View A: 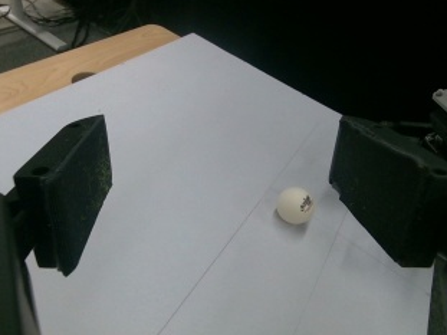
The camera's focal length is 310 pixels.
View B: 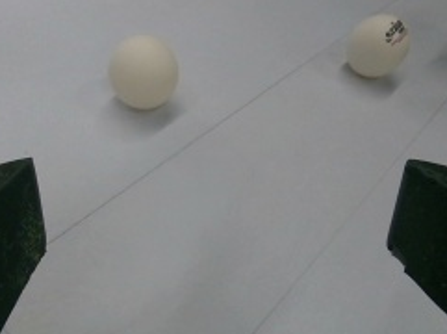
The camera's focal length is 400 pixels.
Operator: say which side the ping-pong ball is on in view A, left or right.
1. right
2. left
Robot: 1. right
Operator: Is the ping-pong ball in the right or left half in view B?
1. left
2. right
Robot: 1. left
